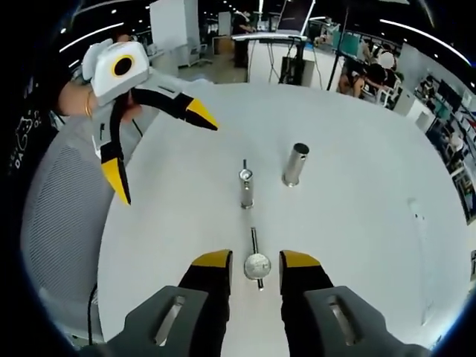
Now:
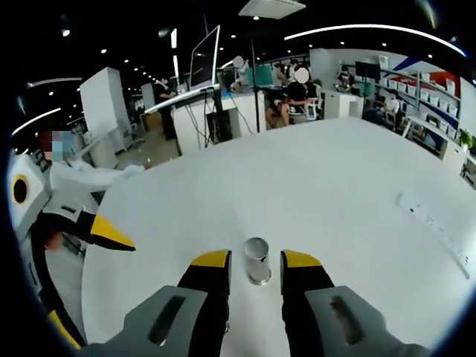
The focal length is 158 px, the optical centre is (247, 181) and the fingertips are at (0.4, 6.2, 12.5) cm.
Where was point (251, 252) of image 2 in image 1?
[295, 151]
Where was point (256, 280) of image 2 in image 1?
[288, 182]
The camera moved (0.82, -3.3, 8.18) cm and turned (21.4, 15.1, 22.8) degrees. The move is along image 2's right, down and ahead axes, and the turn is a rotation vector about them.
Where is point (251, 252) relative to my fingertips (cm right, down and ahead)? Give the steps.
Match in image 1: (295, 151)
Lens distortion: too large to triangulate
Depth ≈ 10.5 cm
Right of the camera ≈ 0.3 cm
Down from the camera ≈ 5.1 cm
Offset = (right, down, depth) - fingertips = (0.3, 5.1, 10.5) - (0.4, 6.2, 12.5) = (-0.1, -1.1, -2.0) cm
Between the fingers? maybe
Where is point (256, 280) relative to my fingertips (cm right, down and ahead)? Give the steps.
Match in image 1: (288, 182)
Lens distortion: too large to triangulate
Depth ≈ 13.5 cm
Right of the camera ≈ 1.0 cm
Down from the camera ≈ 9.9 cm
Offset = (right, down, depth) - fingertips = (1.0, 9.9, 13.5) - (0.4, 6.2, 12.5) = (0.6, 3.7, 1.0) cm
Between the fingers? no
